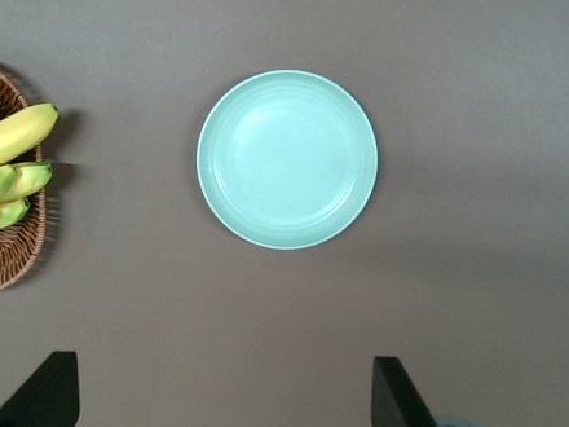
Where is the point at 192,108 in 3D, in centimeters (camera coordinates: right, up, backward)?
(-10.6, 12.1, -56.7)

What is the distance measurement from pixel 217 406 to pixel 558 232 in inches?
18.44

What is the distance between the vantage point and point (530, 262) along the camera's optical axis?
613mm

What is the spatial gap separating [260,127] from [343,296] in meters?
0.228

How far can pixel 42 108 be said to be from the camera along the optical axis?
505 mm

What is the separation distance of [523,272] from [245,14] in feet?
1.458

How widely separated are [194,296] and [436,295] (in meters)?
0.294

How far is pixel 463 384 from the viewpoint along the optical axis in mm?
646

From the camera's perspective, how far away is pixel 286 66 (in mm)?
559

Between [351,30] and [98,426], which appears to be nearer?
[351,30]

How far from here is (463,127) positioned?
57.8cm

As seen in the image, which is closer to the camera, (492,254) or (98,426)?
(492,254)

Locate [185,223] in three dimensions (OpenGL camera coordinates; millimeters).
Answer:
(-119, -11, -595)

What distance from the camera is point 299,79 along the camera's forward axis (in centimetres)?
54.6

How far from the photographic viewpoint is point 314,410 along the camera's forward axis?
2.136 feet

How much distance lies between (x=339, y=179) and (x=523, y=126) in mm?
217

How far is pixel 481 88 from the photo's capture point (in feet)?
1.866

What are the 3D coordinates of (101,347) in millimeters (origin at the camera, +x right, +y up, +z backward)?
(-232, -170, -628)

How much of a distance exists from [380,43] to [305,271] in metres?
0.276

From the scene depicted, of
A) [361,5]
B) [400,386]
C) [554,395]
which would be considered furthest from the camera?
[554,395]

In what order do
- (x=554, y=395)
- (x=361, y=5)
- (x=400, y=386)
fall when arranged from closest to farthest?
(x=400, y=386) → (x=361, y=5) → (x=554, y=395)

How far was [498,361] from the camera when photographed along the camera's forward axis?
64.0 centimetres
